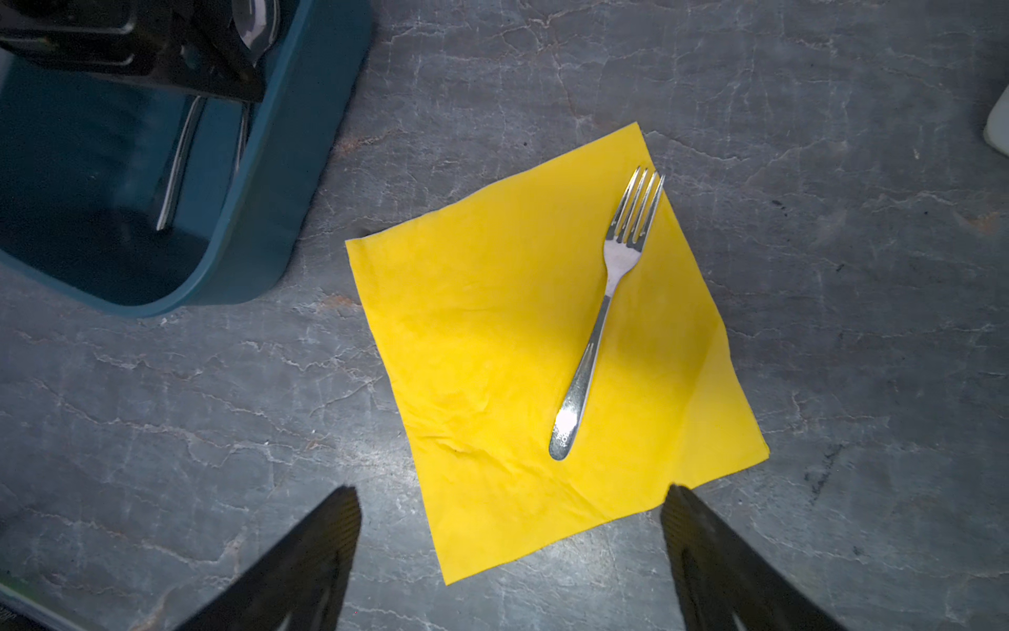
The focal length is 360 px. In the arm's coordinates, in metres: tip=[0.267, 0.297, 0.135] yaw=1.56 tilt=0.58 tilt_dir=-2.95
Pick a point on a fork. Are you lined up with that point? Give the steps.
Fork: at (606, 312)
Spot straight below the gripper: (530, 414)
Offset right in the picture ≈ 0.045 m
Offset up in the picture ≈ 0.056 m
Picture right, in the arm's axes = (cos(yaw), sin(yaw)) = (cos(1.56), sin(1.56)) = (0.011, 1.000)
Picture up, in the arm's axes = (-sin(yaw), cos(yaw)) = (-1.000, 0.011)
Move = offset right · picture right + offset up · picture up = 0.045 · (0.011, 1.000) + 0.056 · (-1.000, 0.011) = (-0.056, 0.046) m
New position = tip + move = (0.267, 0.297) + (-0.056, 0.046) = (0.211, 0.343) m
Distance to move = √((-0.056)² + 0.046²) = 0.072 m
Lined up (within 0.02 m)? 0.072 ≥ 0.02, so no
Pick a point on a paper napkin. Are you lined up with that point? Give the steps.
Paper napkin: at (480, 327)
Spot straight below the gripper: (530, 414)
Offset right in the picture ≈ -0.031 m
Offset up in the picture ≈ 0.049 m
Picture right, in the arm's axes = (cos(yaw), sin(yaw)) = (cos(1.56), sin(1.56)) = (0.011, 1.000)
Picture up, in the arm's axes = (-sin(yaw), cos(yaw)) = (-1.000, 0.011)
Move = offset right · picture right + offset up · picture up = -0.031 · (0.011, 1.000) + 0.049 · (-1.000, 0.011) = (-0.049, -0.030) m
New position = tip + move = (0.267, 0.297) + (-0.049, -0.030) = (0.218, 0.267) m
Distance to move = √((-0.049)² + (-0.030)²) = 0.057 m
Lined up (within 0.02 m)? 0.057 ≥ 0.02, so no
